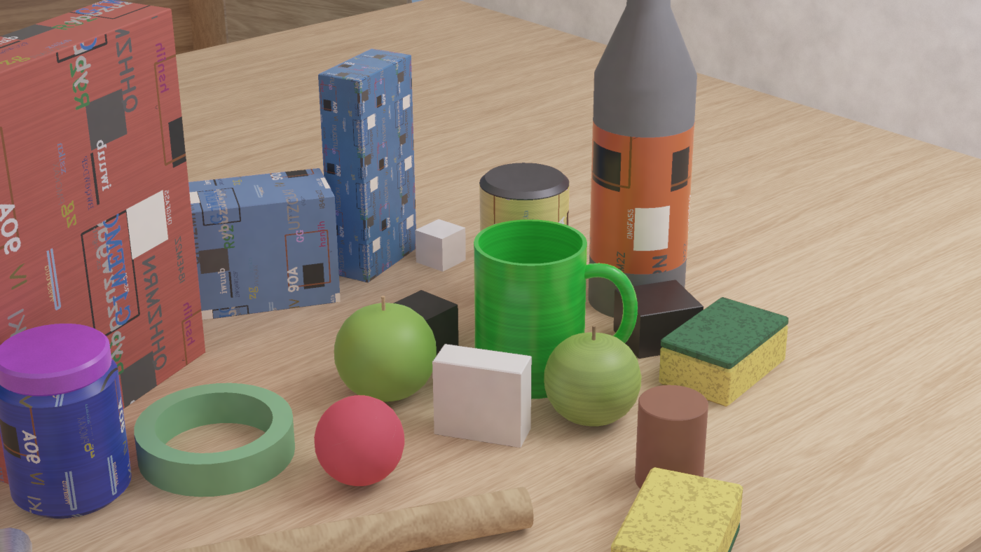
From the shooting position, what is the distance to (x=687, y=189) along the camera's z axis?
110.8 cm

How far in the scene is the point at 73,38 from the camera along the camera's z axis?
35.95 inches

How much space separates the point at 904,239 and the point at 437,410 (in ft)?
1.662

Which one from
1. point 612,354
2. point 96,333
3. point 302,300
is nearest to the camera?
point 96,333

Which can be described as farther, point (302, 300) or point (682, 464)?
point (302, 300)

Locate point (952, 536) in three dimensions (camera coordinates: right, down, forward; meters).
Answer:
(0.276, 0.156, 0.877)

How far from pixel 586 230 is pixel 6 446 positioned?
573 millimetres

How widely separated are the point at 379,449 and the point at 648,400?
0.553ft

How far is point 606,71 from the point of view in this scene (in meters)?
1.069

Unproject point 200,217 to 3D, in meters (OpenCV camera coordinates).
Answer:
(-0.218, -0.044, 1.101)

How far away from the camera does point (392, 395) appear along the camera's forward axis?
1001 mm

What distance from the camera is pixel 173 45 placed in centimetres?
98.7

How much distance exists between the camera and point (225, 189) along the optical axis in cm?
113.8

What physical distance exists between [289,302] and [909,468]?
1.593 ft

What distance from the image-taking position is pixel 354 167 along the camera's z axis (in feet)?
3.793

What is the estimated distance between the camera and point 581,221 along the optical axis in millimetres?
1310

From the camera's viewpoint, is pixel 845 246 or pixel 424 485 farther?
pixel 845 246

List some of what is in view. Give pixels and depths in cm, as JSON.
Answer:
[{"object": "ball", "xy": [359, 440], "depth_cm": 89.6}, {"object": "cylinder", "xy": [670, 431], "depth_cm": 89.2}]
